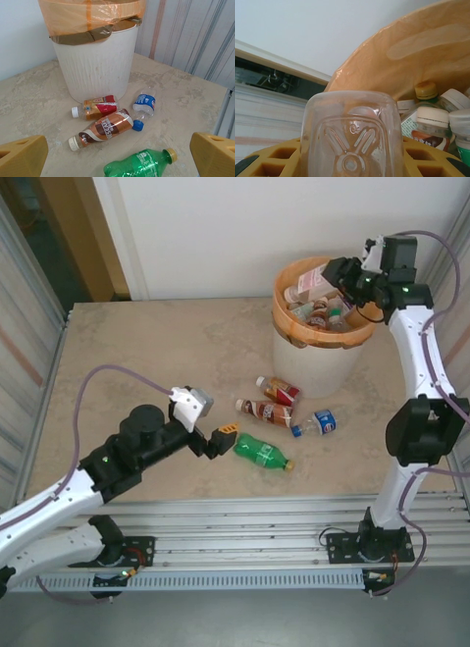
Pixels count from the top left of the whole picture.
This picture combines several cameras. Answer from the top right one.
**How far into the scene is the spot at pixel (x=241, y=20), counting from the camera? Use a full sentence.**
The picture puts the spot at pixel (x=241, y=20) at a depth of 0.421 m.

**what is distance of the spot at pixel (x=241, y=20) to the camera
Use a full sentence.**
The distance between the lens and the spot at pixel (x=241, y=20) is 0.419 m.

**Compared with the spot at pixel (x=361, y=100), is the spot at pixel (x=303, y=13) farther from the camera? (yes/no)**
yes

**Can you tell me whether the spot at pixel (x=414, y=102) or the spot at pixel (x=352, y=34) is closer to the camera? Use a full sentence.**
Of the spot at pixel (x=414, y=102) and the spot at pixel (x=352, y=34), the one in front from the camera's view is the spot at pixel (x=414, y=102).

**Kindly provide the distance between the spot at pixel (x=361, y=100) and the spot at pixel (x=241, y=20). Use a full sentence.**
Measured in 3D, the distance from the spot at pixel (x=361, y=100) to the spot at pixel (x=241, y=20) is 0.519 m.

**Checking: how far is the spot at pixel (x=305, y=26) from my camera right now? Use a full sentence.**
The spot at pixel (x=305, y=26) lies at roughly 0.426 m from the camera.

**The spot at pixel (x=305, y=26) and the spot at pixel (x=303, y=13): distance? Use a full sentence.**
As the crow flies, the spot at pixel (x=305, y=26) to the spot at pixel (x=303, y=13) is 0.046 m.

